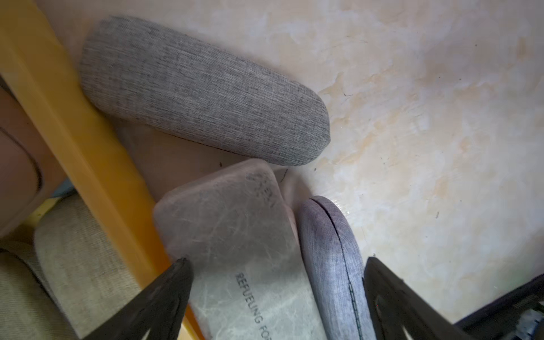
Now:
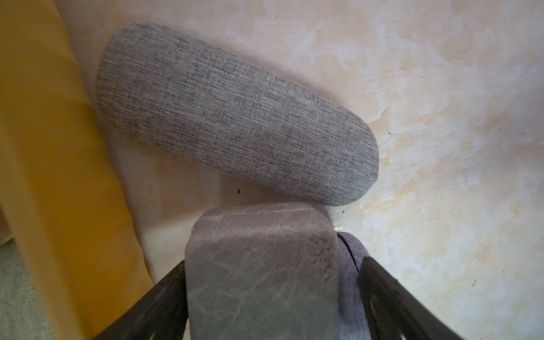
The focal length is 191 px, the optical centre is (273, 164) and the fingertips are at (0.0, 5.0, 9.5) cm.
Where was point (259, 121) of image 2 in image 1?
[223, 93]
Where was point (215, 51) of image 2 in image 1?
[183, 37]
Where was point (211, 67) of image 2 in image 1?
[180, 50]
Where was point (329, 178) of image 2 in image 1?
[287, 140]
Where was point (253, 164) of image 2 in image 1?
[221, 130]
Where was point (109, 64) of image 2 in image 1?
[90, 51]
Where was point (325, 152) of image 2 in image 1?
[282, 118]
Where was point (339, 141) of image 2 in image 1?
[293, 109]
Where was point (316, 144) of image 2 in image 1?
[273, 112]
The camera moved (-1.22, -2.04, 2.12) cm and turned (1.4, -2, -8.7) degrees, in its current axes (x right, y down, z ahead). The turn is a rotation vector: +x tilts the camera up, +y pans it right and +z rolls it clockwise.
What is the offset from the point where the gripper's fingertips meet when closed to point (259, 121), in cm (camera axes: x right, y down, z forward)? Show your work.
In image 1: (223, 93)
Lens distortion: small, but non-square pixels can throw off triangulation
Depth by eye ≈ 9.5 cm
Right of the camera = (x - centre x) × depth / focal length = (259 - 273) × 9.5 / 191 = -0.7 cm
Down from the camera = (y - centre y) × depth / focal length = (121 - 164) × 9.5 / 191 = -2.1 cm
From the fingertips = (right, down, depth) - fingertips = (-0.7, -2.1, 9.5) - (0.0, 5.0, 9.5) = (-0.7, -7.1, 0.0) cm
Between the fingers? no
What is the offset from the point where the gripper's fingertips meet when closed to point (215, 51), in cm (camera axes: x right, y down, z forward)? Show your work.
In image 1: (183, 37)
Lens distortion: small, but non-square pixels can throw off triangulation
Depth by eye ≈ 9.2 cm
Right of the camera ≈ -2.8 cm
Down from the camera ≈ -5.1 cm
From the fingertips = (right, down, depth) - fingertips = (-2.8, -5.1, 9.2) - (0.0, 5.0, 9.5) = (-2.8, -10.1, -0.3) cm
Between the fingers? no
